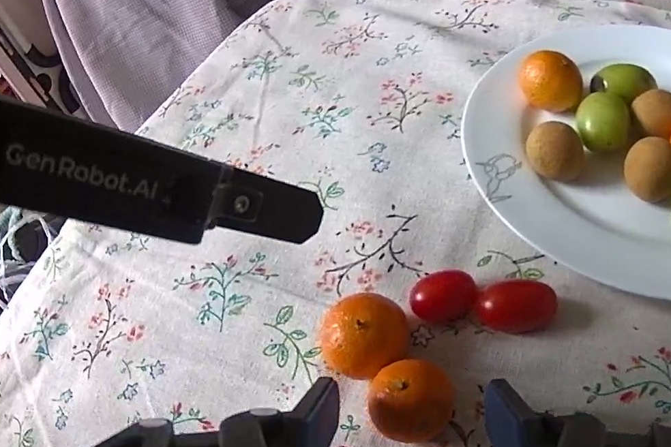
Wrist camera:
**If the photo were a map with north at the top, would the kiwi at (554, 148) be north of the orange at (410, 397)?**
yes

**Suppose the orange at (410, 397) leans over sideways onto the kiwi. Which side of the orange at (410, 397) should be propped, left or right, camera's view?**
right

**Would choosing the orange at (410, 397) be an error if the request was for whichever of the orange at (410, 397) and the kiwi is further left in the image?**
no

